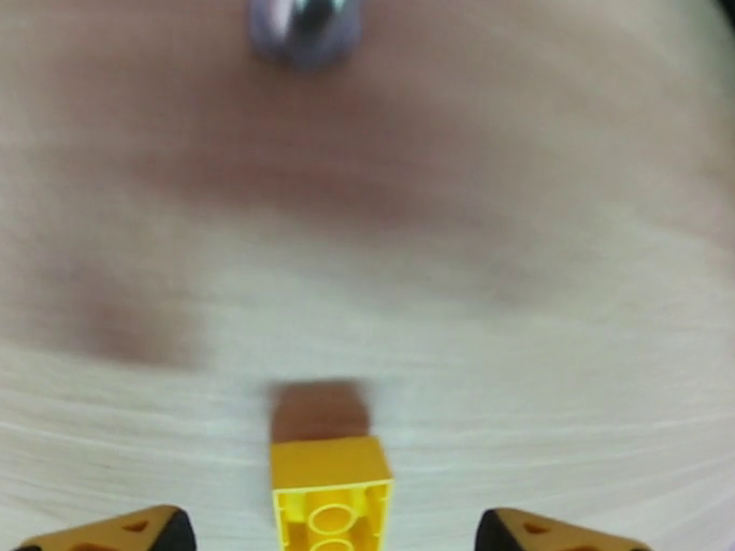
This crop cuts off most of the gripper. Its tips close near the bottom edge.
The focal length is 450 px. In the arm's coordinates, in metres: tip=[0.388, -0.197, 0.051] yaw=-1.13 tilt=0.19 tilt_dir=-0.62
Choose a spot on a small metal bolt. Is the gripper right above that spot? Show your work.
Small metal bolt: at (305, 17)
Spot straight below the gripper: (323, 461)
Gap right in the picture ≈ -0.004 m
Gap up in the picture ≈ 0.104 m
Picture right, in the arm's axes = (cos(yaw), sin(yaw)) = (cos(-1.13), sin(-1.13)) = (0.427, -0.904)
Picture up, in the arm's axes = (-sin(yaw), cos(yaw)) = (0.904, 0.427)
Move = gap right × picture right + gap up × picture up = -0.004 × (0.427, -0.904) + 0.104 × (0.904, 0.427) = (0.092, 0.048) m
Goal = tip + move = (0.388, -0.197) + (0.092, 0.048) = (0.480, -0.149) m
Length of the move = √(0.092² + 0.048²) = 0.104 m
Lined up (within 0.02 m)? 0.104 ≥ 0.02, so no
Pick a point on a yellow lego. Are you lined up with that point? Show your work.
Yellow lego: at (332, 487)
Spot straight below the gripper: (323, 461)
Gap right in the picture ≈ 0.001 m
Gap up in the picture ≈ -0.004 m
Picture right, in the arm's axes = (cos(yaw), sin(yaw)) = (cos(-1.13), sin(-1.13)) = (0.427, -0.904)
Picture up, in the arm's axes = (-sin(yaw), cos(yaw)) = (0.904, 0.427)
Move = gap right × picture right + gap up × picture up = 0.001 × (0.427, -0.904) + (-0.004) × (0.904, 0.427) = (-0.003, -0.003) m
Goal = tip + move = (0.388, -0.197) + (-0.003, -0.003) = (0.385, -0.200) m
Length of the move = √((-0.003)² + (-0.003)²) = 0.004 m
Lined up (within 0.02 m)? 0.004 < 0.02, so yes
